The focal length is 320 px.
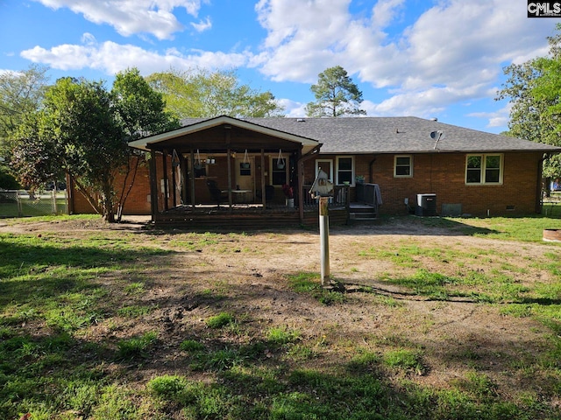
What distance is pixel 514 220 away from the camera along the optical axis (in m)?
12.4

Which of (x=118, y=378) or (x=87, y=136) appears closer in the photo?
(x=118, y=378)

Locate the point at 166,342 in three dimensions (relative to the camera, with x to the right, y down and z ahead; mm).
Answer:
(-1111, 1299, 3146)

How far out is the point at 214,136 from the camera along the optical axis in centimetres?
1070

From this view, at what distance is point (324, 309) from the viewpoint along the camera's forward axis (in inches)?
154

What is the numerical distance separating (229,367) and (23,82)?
137 ft

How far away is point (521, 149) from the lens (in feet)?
44.4

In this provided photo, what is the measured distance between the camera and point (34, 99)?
33062mm

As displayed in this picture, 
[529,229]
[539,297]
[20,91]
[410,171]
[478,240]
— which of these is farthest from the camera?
[20,91]

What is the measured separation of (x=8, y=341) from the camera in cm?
308

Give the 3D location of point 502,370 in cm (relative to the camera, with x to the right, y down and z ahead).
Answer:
(183, 133, 265)

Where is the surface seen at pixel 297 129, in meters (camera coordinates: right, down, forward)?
(0.89, -4.15, 16.66)

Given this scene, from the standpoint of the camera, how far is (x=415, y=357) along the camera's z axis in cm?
283

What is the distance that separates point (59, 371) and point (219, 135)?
8885 mm

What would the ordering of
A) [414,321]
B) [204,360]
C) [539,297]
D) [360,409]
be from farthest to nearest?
1. [539,297]
2. [414,321]
3. [204,360]
4. [360,409]

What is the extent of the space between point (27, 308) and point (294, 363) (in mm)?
3385

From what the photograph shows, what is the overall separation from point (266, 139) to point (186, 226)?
3.96 metres

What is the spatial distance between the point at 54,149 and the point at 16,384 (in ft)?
31.8

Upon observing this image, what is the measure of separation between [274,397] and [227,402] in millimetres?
338

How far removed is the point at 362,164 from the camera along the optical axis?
14438 mm

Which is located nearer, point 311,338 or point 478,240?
point 311,338

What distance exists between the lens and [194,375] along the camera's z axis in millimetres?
2604

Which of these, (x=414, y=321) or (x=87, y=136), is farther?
(x=87, y=136)
